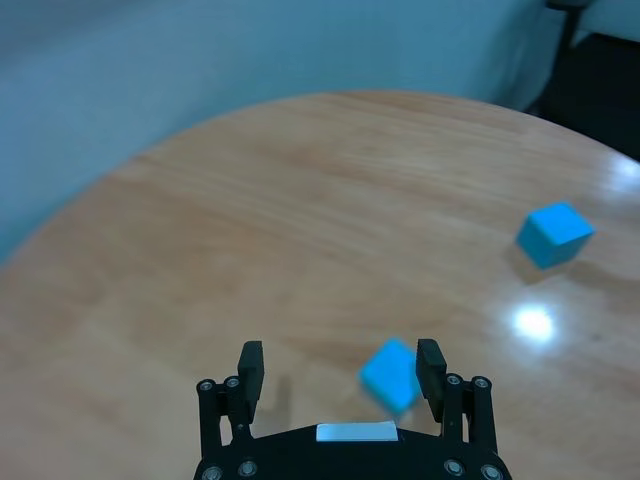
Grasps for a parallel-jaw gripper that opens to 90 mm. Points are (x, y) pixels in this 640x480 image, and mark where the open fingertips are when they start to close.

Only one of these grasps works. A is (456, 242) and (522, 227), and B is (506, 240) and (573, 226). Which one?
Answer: B

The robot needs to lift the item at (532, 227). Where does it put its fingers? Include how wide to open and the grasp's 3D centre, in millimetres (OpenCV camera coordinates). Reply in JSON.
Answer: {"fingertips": [[518, 206], [588, 283]], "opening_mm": 75, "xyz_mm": [169, -2, 279]}

